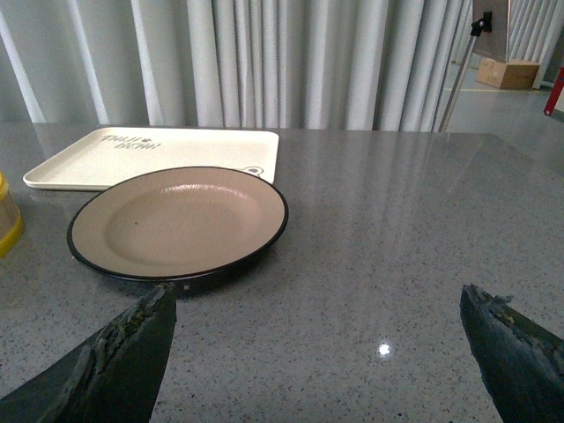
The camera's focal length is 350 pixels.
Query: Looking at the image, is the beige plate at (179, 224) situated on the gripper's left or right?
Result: Left
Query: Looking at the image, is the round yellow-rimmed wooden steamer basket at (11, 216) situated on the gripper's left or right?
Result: Left
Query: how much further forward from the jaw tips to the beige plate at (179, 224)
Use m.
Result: 0.277 m
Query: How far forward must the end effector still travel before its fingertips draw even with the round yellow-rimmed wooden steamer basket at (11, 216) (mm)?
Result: 269 mm
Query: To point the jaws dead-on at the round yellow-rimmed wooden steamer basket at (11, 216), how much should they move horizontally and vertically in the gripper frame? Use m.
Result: Left 0.321 m and down 0.131 m
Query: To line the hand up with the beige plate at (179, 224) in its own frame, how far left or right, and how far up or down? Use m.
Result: Left 0.131 m and down 0.146 m
